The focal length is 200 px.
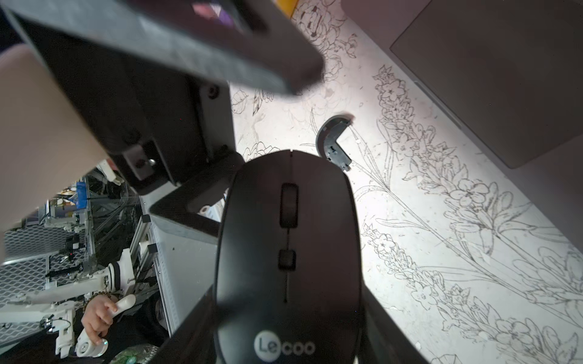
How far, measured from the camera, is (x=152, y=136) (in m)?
0.099

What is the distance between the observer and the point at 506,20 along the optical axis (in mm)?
144

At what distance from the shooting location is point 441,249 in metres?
0.181

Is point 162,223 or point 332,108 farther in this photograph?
point 332,108

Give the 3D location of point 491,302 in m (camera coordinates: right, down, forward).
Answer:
(0.161, 0.091, 0.160)

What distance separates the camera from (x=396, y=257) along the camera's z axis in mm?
206

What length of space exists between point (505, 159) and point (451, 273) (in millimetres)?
95

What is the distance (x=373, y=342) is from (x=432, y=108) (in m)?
0.185

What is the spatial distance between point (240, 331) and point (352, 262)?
0.151 ft

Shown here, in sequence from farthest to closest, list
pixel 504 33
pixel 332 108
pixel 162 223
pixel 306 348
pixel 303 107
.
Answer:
1. pixel 303 107
2. pixel 332 108
3. pixel 504 33
4. pixel 162 223
5. pixel 306 348

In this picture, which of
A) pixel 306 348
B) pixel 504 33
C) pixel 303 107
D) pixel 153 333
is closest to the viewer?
pixel 306 348

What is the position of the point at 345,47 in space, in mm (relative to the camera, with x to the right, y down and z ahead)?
(68, -140, 234)

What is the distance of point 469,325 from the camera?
6.68 inches

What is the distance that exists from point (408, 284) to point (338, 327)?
17.0 cm

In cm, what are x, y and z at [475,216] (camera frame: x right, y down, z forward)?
(15.3, 2.8, 16.5)

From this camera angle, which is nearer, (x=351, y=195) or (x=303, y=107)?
(x=351, y=195)

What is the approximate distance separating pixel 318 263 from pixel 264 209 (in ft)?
0.091

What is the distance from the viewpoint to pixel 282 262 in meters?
0.075

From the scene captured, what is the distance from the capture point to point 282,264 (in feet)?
0.247

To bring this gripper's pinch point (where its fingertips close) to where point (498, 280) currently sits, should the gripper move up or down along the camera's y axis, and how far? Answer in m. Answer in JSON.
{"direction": "down", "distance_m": 0.023}

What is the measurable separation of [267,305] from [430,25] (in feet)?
0.758

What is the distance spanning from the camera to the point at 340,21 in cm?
23.7

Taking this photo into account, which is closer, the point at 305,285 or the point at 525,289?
the point at 305,285

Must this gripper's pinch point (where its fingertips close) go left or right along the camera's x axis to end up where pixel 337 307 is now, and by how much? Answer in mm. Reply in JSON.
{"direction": "right", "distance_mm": 17}

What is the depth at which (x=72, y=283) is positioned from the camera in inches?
26.60

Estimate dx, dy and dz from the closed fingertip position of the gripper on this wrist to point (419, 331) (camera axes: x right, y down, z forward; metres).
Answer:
(0.126, 0.085, 0.099)

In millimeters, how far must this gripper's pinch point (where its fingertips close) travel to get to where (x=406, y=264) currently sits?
159
